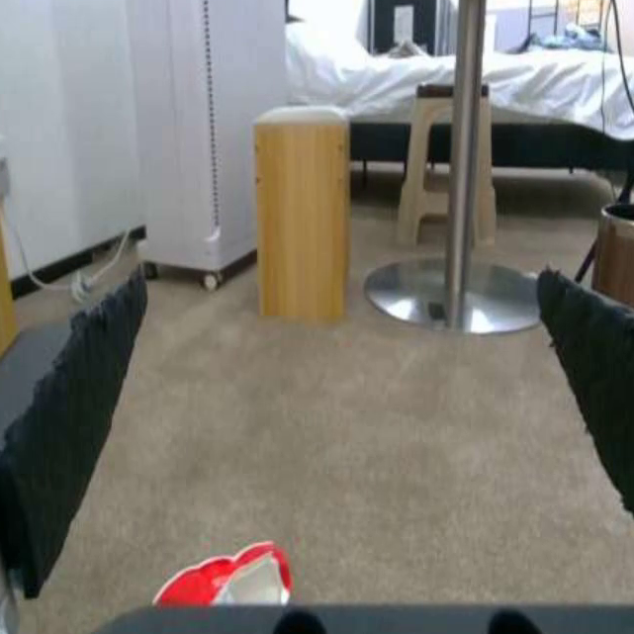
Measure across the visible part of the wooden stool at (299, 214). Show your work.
Actual size ≈ 23.9 cm
Opposite edges: (258, 214), (348, 214)
Size in pixels = 348 - 258 = 90 px
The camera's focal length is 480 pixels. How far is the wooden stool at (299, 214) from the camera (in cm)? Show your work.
Depth = focal length * actual size / size in pixels = 480 * 23.9 / 90 = 127.5 cm
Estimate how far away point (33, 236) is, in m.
1.579
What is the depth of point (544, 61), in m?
2.090
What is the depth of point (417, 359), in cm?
110.8
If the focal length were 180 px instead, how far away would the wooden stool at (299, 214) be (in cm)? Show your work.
Depth = focal length * actual size / size in pixels = 180 * 23.9 / 90 = 47.8 cm
